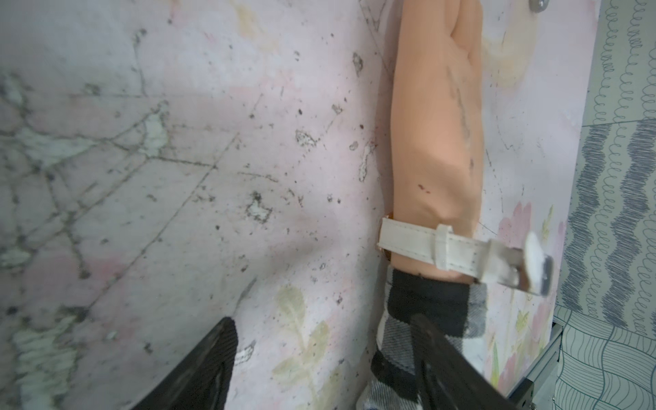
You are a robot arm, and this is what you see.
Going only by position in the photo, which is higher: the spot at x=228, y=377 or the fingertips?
the fingertips
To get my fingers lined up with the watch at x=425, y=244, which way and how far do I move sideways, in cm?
5.1 centimeters to the right
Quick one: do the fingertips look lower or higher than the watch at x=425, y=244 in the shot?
lower
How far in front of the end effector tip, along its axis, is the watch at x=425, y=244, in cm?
about 3.1 centimeters
